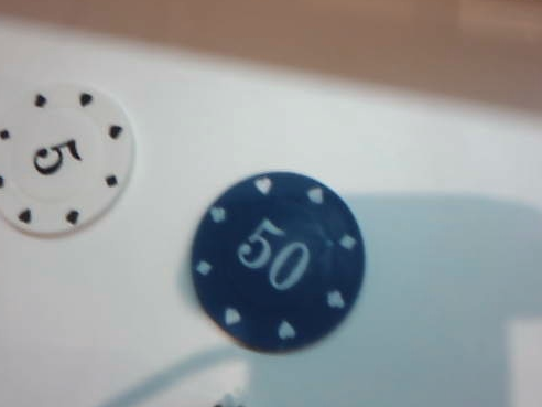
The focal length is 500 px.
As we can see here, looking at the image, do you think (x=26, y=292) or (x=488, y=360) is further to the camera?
(x=26, y=292)

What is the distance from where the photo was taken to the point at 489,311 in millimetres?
102

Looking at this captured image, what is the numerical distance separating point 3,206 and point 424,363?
0.105m

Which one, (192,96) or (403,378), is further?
(192,96)

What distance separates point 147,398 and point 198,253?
0.110ft

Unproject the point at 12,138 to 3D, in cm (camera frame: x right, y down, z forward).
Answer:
(-6.6, -1.6, 12.9)

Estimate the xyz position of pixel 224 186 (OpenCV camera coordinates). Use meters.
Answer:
(-0.011, -0.004, 0.118)

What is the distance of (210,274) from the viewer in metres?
0.112

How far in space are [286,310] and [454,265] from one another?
3.7cm

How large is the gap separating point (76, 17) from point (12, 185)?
0.157 feet

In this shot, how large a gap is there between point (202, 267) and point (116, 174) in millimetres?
32

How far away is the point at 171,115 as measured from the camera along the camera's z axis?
4.89 inches

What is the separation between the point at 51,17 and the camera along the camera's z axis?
0.449ft

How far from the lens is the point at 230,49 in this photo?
125 millimetres

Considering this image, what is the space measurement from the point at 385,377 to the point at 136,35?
4.03 inches

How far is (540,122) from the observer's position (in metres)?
0.109

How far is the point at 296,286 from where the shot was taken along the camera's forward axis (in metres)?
0.108

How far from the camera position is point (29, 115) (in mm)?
129

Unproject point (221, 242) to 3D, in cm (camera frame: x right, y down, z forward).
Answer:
(-1.1, 0.9, 11.3)

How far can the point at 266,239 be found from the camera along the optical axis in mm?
111
